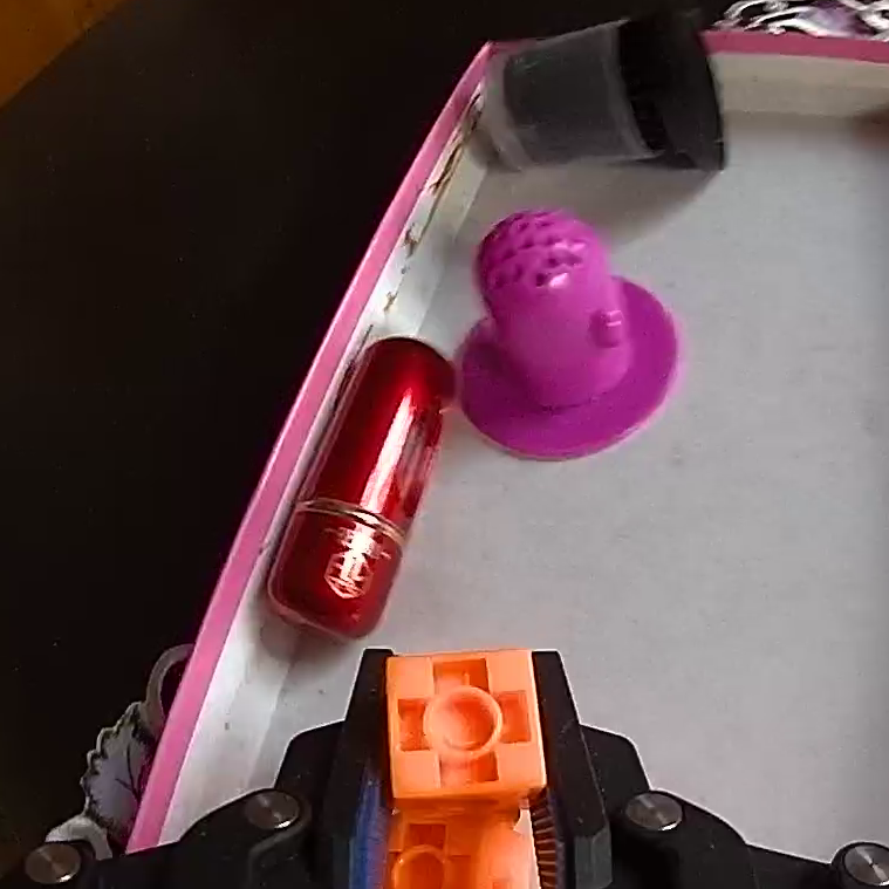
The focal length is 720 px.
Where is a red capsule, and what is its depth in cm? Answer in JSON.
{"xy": [363, 490], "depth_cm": 15.4}
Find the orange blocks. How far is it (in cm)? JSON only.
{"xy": [445, 848], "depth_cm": 9.5}
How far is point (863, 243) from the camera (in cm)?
16.7
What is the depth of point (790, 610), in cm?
13.4
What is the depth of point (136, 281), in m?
0.28
